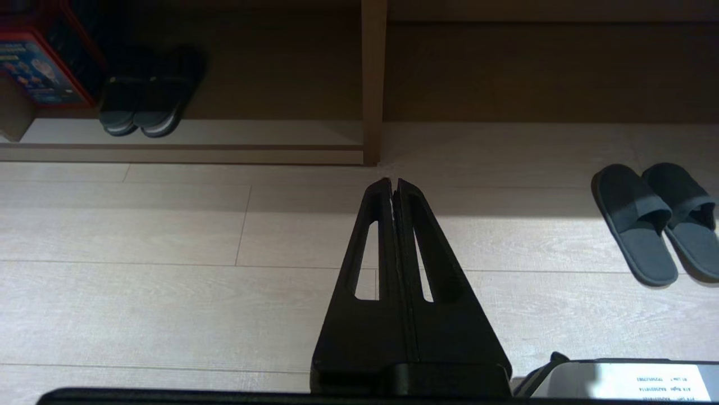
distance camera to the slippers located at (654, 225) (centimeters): 75
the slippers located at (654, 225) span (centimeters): 27
